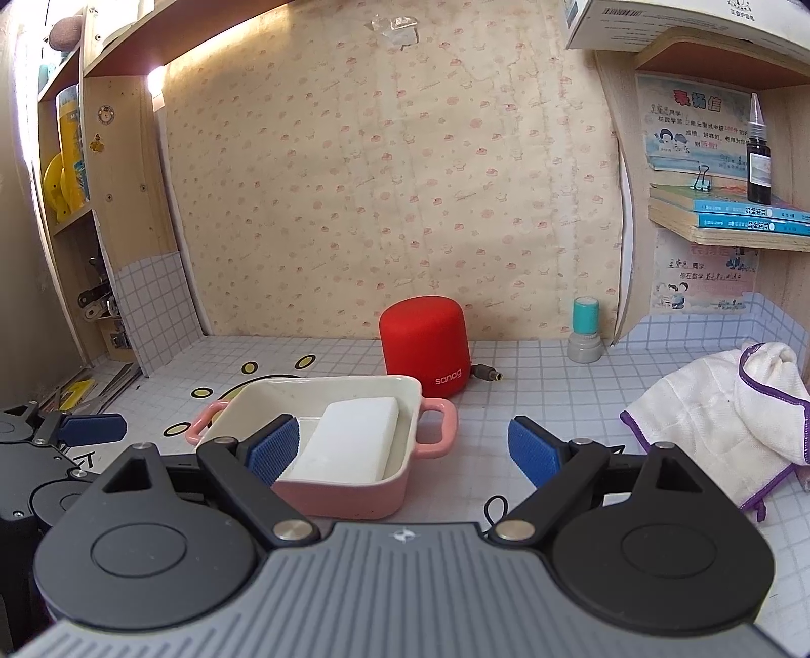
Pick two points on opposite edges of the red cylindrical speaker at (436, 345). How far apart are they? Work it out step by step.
Real span ≈ 7.3 cm
Opposite edges: (383, 354), (467, 341)
Span in pixels = sqrt((467 - 383)^2 + (354 - 341)^2) = 85 px
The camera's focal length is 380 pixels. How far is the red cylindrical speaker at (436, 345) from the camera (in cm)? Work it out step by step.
Depth = focal length * real span / span in pixels = 380 * 7.3 / 85 = 32.6 cm
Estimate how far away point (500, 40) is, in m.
0.277
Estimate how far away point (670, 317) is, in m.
0.330
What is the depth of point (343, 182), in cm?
38.8
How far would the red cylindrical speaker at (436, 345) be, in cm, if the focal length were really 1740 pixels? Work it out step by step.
Depth = focal length * real span / span in pixels = 1740 * 7.3 / 85 = 149.4 cm
